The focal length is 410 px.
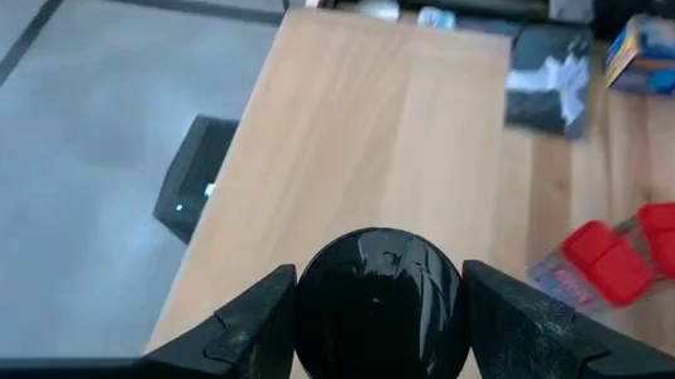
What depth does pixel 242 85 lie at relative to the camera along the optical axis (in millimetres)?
1601

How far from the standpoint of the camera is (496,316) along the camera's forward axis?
0.081m

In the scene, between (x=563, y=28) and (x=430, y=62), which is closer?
(x=430, y=62)

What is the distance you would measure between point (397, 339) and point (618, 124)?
1.693 ft

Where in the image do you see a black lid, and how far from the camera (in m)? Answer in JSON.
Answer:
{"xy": [316, 318], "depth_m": 0.091}

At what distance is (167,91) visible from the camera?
160.3 centimetres

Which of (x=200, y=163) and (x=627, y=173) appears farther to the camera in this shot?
(x=200, y=163)

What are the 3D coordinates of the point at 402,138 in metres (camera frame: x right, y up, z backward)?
(0.049, 0.038, -0.310)

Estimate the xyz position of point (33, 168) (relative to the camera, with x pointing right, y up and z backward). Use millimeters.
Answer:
(-1082, 73, -1470)

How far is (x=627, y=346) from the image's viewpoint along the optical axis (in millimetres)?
59

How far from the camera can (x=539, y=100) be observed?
490 millimetres

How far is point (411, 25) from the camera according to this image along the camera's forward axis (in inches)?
14.32

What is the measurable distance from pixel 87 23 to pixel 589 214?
2059 millimetres

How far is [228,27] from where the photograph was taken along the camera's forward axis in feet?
5.750

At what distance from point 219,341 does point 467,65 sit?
328 millimetres

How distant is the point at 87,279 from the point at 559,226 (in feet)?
4.397

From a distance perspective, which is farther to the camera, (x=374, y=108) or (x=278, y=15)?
(x=278, y=15)

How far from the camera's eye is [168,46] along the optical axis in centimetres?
171.7
